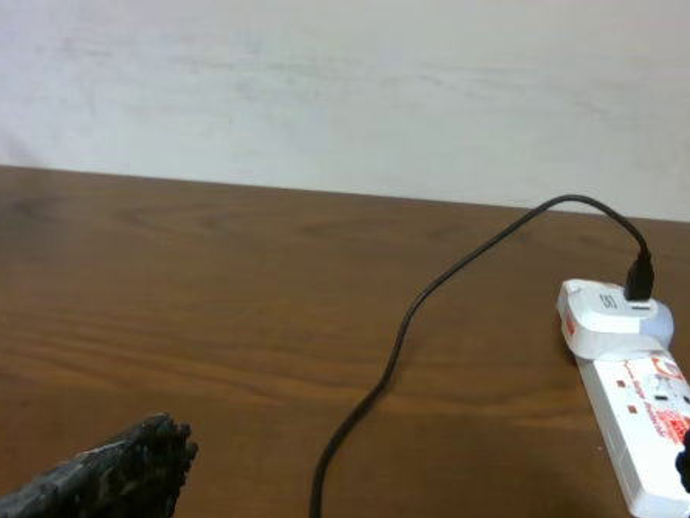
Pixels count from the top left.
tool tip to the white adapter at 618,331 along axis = 20.9 cm
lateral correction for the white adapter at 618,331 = right
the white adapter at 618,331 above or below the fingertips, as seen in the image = above
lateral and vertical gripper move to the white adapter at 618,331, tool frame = right by 12.5 cm, down by 9.6 cm
